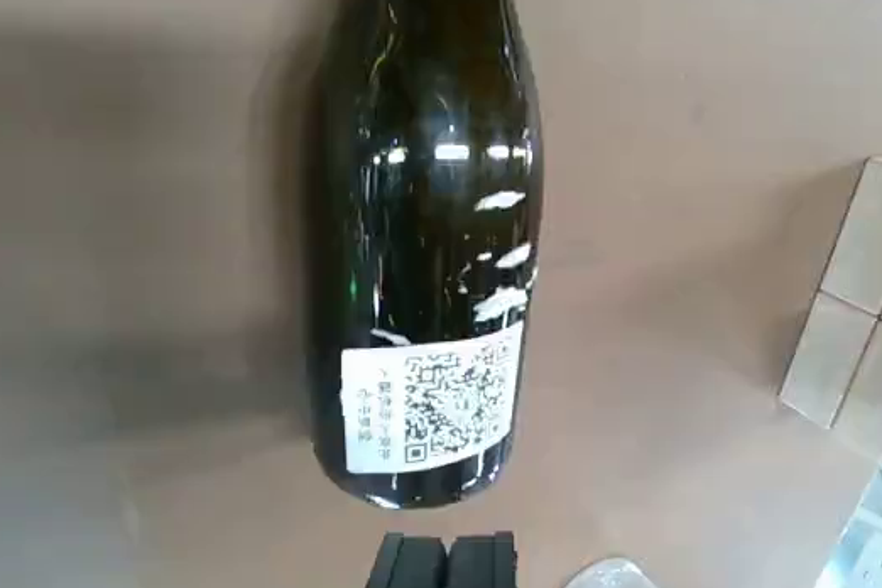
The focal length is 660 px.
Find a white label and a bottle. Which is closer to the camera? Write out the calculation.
White label: pixel (426, 406), depth ≈ 22.3 cm
Bottle: pixel (423, 206), depth ≈ 19.6 cm
Comparison: 19.6 < 22.3
Closer: bottle
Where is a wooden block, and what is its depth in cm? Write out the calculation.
Position in the image: (835, 333)
Edge pixels: (798, 350), (854, 372)
Size in pixels = √((854 − 798)² + (372 − 350)²) = 60 px
Physical size ≈ 4.4 cm
Distance from the camera = focal length × physical size ÷ size in pixels = 660 × 4.4 ÷ 60 = 48.4 cm
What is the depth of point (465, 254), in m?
0.203
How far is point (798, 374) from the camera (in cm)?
51.8
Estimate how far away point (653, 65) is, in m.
0.309
